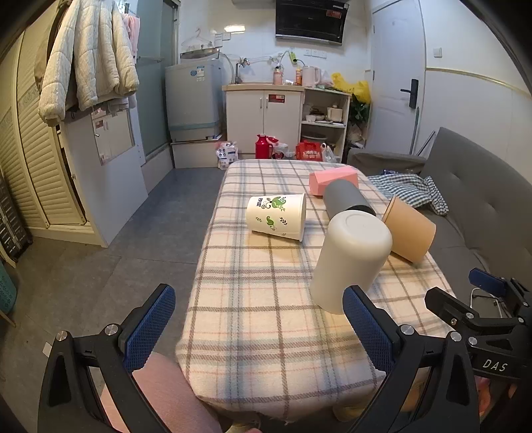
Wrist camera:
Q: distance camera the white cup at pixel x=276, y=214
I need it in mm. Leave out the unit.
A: 281
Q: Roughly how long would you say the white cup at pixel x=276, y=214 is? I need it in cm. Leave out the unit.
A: 8.6
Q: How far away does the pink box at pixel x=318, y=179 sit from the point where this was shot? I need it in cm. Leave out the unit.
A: 39.2
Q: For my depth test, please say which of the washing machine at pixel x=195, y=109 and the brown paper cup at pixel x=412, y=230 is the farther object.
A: washing machine
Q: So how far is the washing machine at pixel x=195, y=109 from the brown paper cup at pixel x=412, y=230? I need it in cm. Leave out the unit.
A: 192.3
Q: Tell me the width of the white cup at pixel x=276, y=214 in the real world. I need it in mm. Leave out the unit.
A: 59
